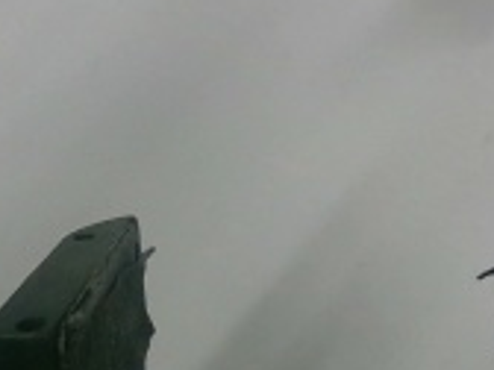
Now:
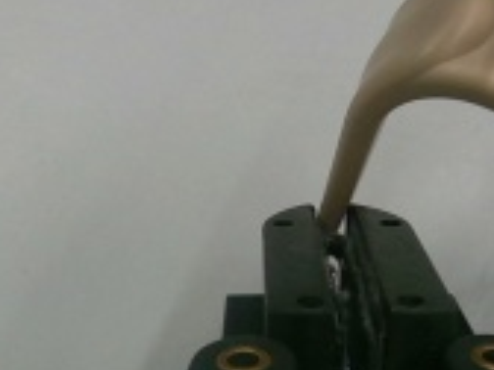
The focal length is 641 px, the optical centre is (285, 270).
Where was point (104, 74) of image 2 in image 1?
out of view
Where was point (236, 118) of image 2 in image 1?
out of view
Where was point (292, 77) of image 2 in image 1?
out of view
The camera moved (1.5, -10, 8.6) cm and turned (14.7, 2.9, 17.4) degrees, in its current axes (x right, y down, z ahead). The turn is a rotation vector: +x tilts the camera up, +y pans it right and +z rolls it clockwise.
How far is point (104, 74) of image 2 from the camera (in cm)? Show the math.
Match in image 1: out of view, so can't triangulate
Estimated depth ≈ 17.8 cm
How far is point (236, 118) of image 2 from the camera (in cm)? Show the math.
Match in image 1: out of view, so can't triangulate
Estimated depth ≈ 17.3 cm
